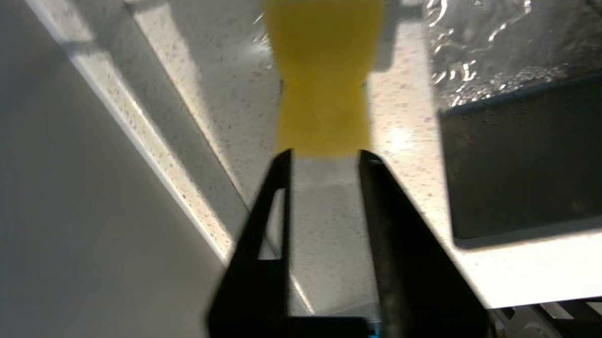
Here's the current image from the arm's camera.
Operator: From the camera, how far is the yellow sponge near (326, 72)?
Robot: Around 187 mm.
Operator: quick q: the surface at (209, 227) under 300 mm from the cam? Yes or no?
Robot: Yes.
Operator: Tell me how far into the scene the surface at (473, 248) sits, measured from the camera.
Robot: Around 287 mm.
